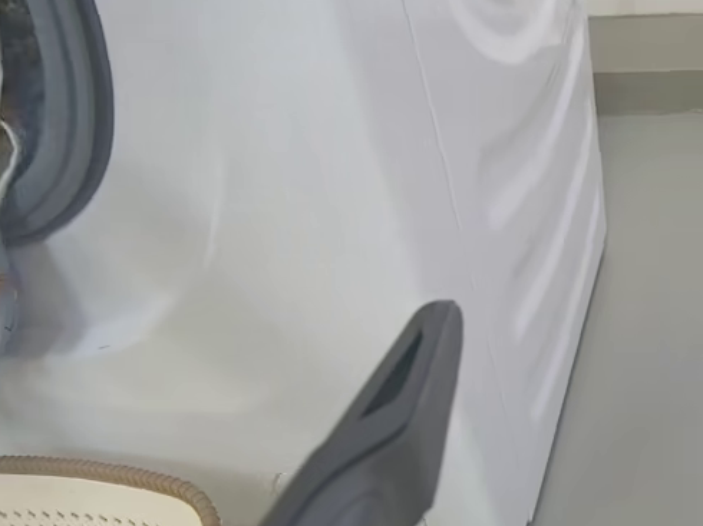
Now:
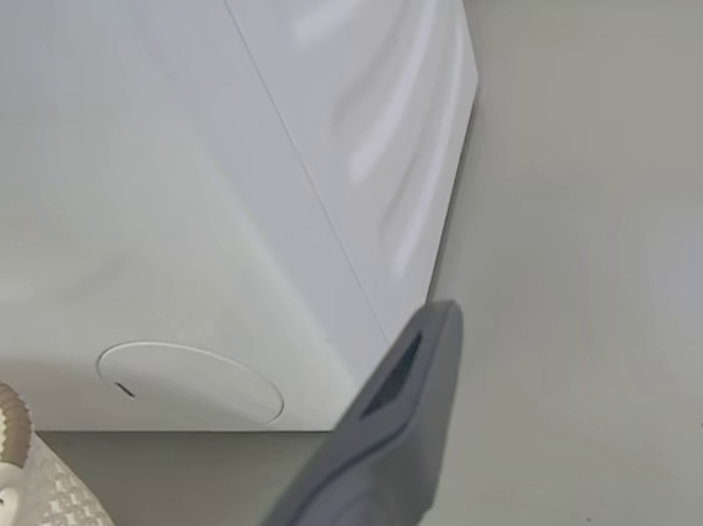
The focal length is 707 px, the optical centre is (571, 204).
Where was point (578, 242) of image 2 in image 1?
[697, 401]
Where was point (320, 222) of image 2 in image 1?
[490, 374]
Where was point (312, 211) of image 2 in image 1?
[486, 364]
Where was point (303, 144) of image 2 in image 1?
[487, 306]
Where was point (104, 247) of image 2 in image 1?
[316, 382]
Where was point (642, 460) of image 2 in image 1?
out of view
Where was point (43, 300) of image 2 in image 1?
[249, 419]
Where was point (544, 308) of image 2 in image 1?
[663, 465]
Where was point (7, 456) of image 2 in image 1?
out of view
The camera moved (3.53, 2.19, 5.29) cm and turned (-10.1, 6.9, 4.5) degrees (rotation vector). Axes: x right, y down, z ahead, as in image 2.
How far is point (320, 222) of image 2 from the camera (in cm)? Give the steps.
Same point in image 1: (490, 374)
Lens distortion: small
Without the rotation = (490, 374) rotated by (10.1, -6.9, -4.5) degrees = (414, 257)
Disparity in x = 414 - 320 = 94 px
Pixels from centre = 414 - 571 = -157 px
Depth = (focal length * move right - pixels from centre * move ahead) / disparity = (707 * 3.53 - (-157) * 5.29) / 94 = (2495.71 - (-830.53)) / 94 = 3326.24 / 94 = 35.4 cm
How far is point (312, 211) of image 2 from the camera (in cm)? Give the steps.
Same point in image 1: (486, 364)
Lens distortion: small
Without the rotation = (486, 364) rotated by (10.1, -6.9, -4.5) degrees = (409, 248)
Disparity in x = 409 - 312 = 97 px
Pixels from centre = 409 - 571 = -162 px
Depth = (focal length * move right - pixels from centre * move ahead) / disparity = (707 * 3.53 - (-162) * 5.29) / 97 = (2495.71 - (-856.98)) / 97 = 3352.69 / 97 = 34.6 cm
